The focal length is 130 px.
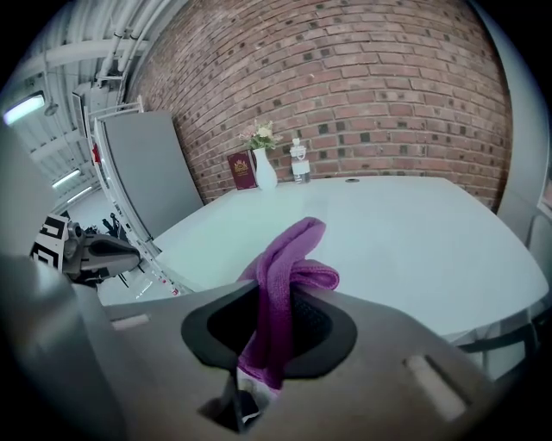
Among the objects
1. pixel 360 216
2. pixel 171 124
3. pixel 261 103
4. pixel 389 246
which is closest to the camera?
pixel 389 246

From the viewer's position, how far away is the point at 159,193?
2.346 ft

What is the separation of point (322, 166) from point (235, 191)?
0.533 m

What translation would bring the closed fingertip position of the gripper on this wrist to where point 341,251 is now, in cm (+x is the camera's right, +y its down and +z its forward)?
(12.7, 1.0, 10.2)

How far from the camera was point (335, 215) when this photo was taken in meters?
0.307

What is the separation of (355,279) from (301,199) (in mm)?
323

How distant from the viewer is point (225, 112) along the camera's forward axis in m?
0.620

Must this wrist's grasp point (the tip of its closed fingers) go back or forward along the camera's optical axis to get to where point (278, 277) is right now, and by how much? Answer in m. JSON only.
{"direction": "back", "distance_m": 0.021}

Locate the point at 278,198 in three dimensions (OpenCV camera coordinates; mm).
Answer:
(22, -69, 506)

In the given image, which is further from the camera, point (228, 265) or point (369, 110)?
point (369, 110)

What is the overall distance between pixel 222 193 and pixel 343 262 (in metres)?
0.971

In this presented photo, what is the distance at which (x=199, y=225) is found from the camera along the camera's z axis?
46.8 centimetres

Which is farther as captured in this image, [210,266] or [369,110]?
[369,110]

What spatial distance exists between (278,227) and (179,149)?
3.400ft

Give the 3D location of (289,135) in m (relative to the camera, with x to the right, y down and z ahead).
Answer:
(0.082, -0.395, 0.576)

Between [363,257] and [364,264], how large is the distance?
1.5 cm

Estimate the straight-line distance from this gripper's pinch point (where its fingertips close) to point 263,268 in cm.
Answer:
1.1

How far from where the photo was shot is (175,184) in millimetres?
815

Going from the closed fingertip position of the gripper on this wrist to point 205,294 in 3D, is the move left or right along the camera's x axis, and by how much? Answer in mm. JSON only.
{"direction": "left", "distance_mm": 35}

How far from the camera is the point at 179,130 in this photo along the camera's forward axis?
0.817 metres

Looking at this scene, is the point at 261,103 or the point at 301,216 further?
the point at 261,103

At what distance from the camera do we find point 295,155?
1.779 feet

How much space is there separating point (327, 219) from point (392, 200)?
22.0 centimetres

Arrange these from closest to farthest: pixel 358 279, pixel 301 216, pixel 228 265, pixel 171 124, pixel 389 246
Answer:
pixel 358 279 < pixel 389 246 < pixel 228 265 < pixel 301 216 < pixel 171 124

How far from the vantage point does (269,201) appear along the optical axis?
19.78 inches

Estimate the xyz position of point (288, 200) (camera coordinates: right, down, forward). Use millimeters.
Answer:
(58, -58, 467)

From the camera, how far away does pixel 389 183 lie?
39.6 cm
